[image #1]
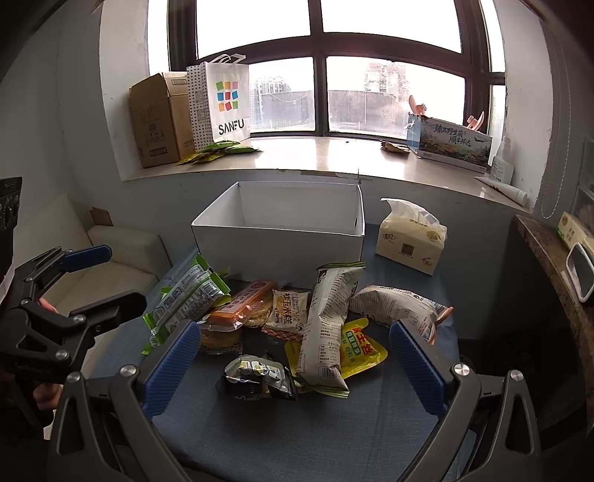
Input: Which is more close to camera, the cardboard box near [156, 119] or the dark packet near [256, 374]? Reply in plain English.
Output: The nearer to the camera, of the cardboard box near [156, 119] and the dark packet near [256, 374], is the dark packet.
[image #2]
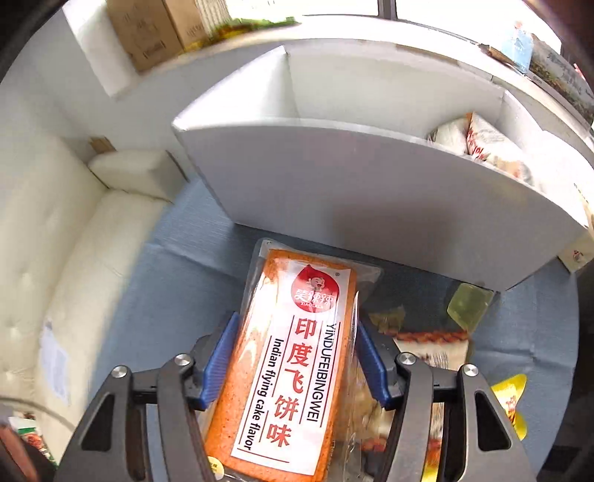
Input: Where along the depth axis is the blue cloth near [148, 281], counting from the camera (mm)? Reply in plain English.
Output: Measured from the camera, the blue cloth near [148, 281] is 218 mm away.
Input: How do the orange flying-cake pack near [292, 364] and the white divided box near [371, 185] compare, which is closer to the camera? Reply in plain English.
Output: Of the orange flying-cake pack near [292, 364] and the white divided box near [371, 185], the lower depth value goes to the orange flying-cake pack.
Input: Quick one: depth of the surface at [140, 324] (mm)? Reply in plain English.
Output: The camera sees the surface at [140, 324] at a depth of 197 mm.
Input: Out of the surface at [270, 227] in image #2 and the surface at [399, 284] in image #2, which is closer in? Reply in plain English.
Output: Between the surface at [270, 227] in image #2 and the surface at [399, 284] in image #2, the one more in the foreground is the surface at [399, 284] in image #2.
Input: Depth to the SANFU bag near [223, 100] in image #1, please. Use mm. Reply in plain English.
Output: The SANFU bag near [223, 100] in image #1 appears at a camera distance of 772 mm.
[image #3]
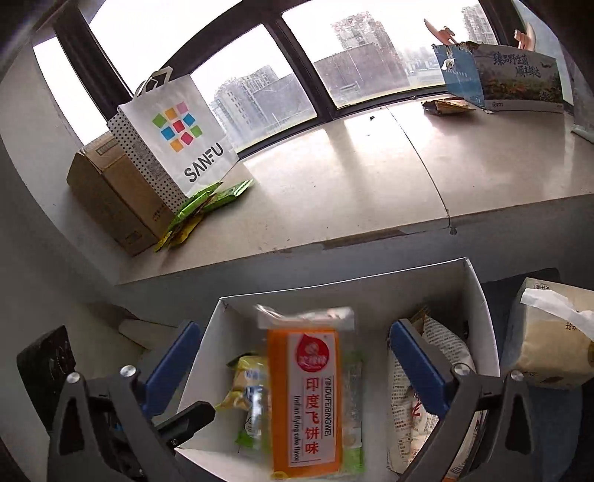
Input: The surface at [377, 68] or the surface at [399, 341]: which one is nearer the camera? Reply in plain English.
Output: Between the surface at [377, 68] and the surface at [399, 341], the one more in the foreground is the surface at [399, 341].
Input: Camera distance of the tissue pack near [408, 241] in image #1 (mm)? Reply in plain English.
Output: The tissue pack near [408, 241] in image #1 lies at roughly 400 mm from the camera.
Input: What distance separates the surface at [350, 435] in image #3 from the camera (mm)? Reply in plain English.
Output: The camera's distance to the surface at [350, 435] in image #3 comes out to 186 mm.
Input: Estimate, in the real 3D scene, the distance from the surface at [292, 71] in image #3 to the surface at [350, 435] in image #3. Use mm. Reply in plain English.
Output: The distance separating the surface at [292, 71] in image #3 and the surface at [350, 435] in image #3 is roughly 847 mm.
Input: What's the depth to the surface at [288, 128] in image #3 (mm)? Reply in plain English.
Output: Relative to the camera, the surface at [288, 128] in image #3 sits at a depth of 701 mm.
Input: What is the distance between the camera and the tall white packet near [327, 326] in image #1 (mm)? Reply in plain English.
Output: The tall white packet near [327, 326] in image #1 appears at a camera distance of 258 mm.
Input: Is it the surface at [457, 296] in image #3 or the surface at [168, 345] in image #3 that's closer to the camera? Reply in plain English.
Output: Between the surface at [457, 296] in image #3 and the surface at [168, 345] in image #3, the one closer to the camera is the surface at [168, 345] in image #3.
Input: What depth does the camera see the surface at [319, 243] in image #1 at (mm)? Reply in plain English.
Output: In camera coordinates, the surface at [319, 243] in image #1 has a depth of 348 mm.
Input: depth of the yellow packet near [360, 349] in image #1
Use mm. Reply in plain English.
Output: From the look of it, the yellow packet near [360, 349] in image #1 is 280 mm from the camera.
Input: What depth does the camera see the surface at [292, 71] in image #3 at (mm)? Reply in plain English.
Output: The estimated depth of the surface at [292, 71] in image #3 from the camera is 538 mm.
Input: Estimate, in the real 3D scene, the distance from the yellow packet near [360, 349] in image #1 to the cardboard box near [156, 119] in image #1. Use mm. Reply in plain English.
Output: The Euclidean distance from the yellow packet near [360, 349] in image #1 to the cardboard box near [156, 119] in image #1 measures 993 mm.
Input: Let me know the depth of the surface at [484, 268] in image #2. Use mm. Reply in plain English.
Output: The estimated depth of the surface at [484, 268] in image #2 from the camera is 133 mm.
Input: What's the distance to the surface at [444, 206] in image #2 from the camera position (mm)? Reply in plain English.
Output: Looking through the camera, the surface at [444, 206] in image #2 is about 107 mm away.
